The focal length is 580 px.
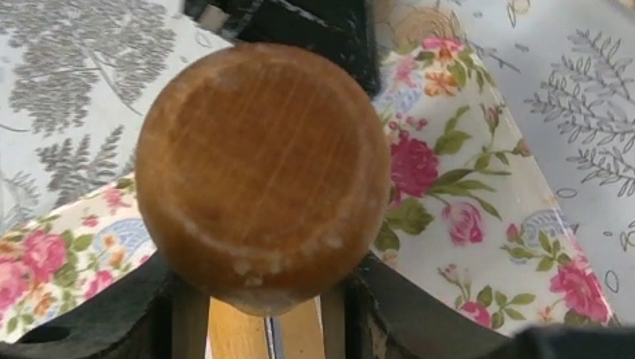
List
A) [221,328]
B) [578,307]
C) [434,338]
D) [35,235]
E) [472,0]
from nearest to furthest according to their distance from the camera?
[434,338] → [221,328] → [578,307] → [472,0] → [35,235]

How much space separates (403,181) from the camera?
26.2cm

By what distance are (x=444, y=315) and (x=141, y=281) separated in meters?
0.049

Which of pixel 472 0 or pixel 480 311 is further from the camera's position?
pixel 472 0

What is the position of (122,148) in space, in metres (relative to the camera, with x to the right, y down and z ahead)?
(-0.103, -0.017, 0.298)

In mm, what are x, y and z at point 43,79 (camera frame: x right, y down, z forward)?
(-156, -57, 315)

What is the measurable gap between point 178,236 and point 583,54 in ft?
0.750

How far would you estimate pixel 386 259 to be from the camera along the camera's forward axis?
26.0 cm

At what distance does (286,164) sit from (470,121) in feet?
0.627

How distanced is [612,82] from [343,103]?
0.207 meters

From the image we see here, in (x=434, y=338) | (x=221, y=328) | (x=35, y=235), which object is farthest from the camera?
(x=35, y=235)

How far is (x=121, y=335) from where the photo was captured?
7.4cm

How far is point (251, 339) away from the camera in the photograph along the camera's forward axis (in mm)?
176

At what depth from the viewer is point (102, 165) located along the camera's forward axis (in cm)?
30.0

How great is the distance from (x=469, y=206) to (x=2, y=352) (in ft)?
0.766

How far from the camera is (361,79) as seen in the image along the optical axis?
0.255 m

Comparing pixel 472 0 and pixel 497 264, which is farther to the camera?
pixel 472 0

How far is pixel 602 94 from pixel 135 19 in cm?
23.2

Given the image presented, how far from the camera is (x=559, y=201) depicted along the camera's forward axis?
253mm

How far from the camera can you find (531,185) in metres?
0.250

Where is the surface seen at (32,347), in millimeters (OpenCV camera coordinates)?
(-33, 20, 66)

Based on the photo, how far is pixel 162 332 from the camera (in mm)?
84

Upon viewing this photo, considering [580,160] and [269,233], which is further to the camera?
[580,160]
